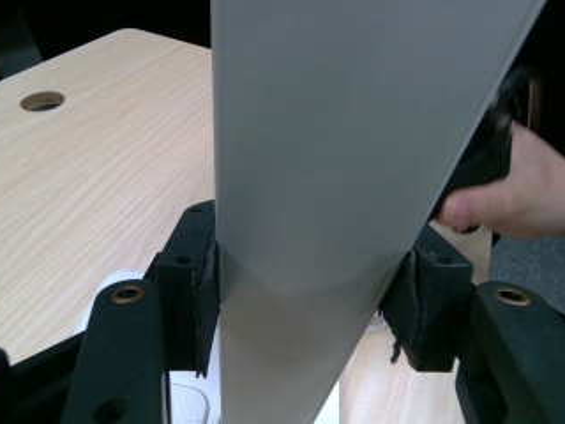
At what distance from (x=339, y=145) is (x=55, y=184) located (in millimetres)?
360

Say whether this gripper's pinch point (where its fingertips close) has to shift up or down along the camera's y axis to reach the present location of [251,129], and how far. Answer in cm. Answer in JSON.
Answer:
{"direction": "up", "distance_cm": 2.2}

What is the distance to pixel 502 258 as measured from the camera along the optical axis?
117.7 cm

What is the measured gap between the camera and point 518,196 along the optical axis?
222 mm

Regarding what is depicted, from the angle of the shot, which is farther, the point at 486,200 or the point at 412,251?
the point at 486,200

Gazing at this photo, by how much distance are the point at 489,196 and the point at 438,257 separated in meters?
0.16

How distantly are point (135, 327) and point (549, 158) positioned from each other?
0.27m

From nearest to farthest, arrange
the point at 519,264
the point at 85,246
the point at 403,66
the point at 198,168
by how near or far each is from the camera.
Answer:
1. the point at 403,66
2. the point at 85,246
3. the point at 198,168
4. the point at 519,264

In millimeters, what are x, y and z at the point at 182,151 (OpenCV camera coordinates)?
(-106, -65, 403)

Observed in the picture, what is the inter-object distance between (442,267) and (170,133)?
0.39 metres

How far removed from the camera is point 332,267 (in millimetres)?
84

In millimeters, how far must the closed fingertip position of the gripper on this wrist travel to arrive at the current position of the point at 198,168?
291

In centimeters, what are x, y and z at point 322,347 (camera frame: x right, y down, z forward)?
(1.1, 3.7, 10.6)

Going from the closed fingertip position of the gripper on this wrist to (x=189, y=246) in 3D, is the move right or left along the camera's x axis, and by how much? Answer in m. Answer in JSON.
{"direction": "left", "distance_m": 0.024}

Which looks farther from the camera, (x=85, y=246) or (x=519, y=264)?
(x=519, y=264)

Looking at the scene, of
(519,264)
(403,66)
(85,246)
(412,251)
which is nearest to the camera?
(403,66)

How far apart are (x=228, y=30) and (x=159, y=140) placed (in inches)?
15.01

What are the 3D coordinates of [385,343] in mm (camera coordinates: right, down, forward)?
(72, 93, 274)

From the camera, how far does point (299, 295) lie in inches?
3.56

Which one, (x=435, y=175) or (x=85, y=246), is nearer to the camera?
(x=435, y=175)

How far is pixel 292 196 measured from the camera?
0.240 ft

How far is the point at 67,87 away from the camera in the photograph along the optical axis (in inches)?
18.60

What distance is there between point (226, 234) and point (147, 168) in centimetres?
32.3

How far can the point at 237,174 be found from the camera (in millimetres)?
72

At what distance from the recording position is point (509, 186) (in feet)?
0.72

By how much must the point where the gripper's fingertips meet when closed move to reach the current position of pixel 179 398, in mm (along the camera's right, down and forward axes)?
(-68, 107, 118)

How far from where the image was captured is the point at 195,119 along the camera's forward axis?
17.64 inches
